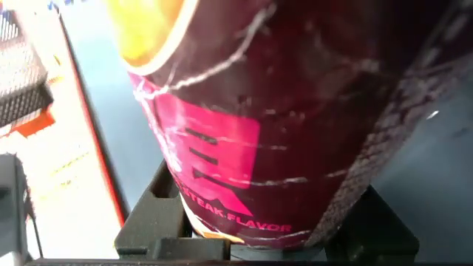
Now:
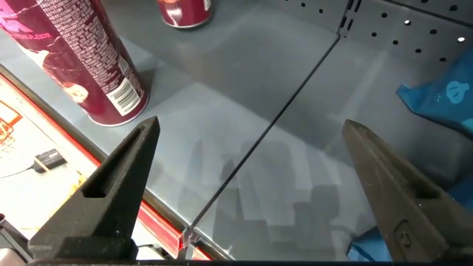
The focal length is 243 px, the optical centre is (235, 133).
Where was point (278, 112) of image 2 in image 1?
out of view
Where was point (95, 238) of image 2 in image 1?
on the gripper
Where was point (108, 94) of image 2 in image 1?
out of view
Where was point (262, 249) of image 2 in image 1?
out of view
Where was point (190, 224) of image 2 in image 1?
out of view
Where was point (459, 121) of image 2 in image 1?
out of view
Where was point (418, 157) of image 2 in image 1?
out of view
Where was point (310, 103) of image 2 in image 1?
out of view
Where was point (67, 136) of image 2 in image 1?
out of view
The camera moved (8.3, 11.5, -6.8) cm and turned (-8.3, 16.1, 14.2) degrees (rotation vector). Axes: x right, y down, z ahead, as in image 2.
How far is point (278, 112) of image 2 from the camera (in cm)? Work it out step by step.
Same point in image 1: out of view, so can't triangulate
Depth ≈ 26.3 cm
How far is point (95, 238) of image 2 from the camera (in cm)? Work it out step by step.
Same point in image 1: it moves with the camera, so can't triangulate
Depth ≈ 6.3 cm
